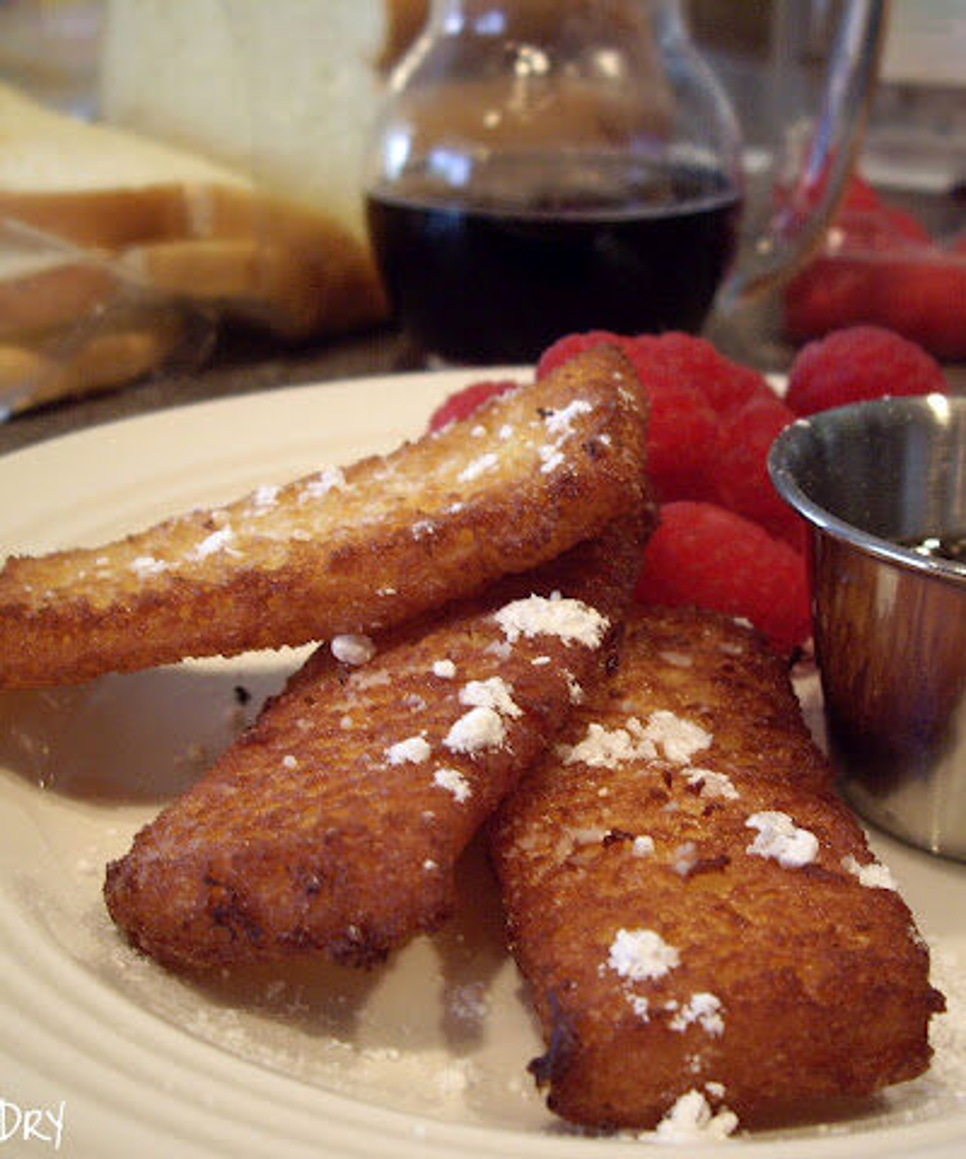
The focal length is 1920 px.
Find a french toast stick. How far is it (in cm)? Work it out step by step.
Location: (370, 778)
Opposite edges: (148, 952), (641, 546)
Apparent size = sqrt((641 - 148)^2 + (952 - 546)^2) = 639 px
True size: about 7.0 cm
Depth = focal length * true size / apparent size = 1920 * 7.0 / 639 = 21.0 cm
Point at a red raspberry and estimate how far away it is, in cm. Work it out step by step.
Location: (728, 571)
Opposite edges: (653, 534), (810, 614)
Apparent size = sqrt((810 - 653)^2 + (614 - 534)^2) = 176 px
True size: about 2.5 cm
Depth = focal length * true size / apparent size = 1920 * 2.5 / 176 = 27.3 cm
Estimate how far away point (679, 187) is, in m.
0.362
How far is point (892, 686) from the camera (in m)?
0.239
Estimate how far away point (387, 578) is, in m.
0.232
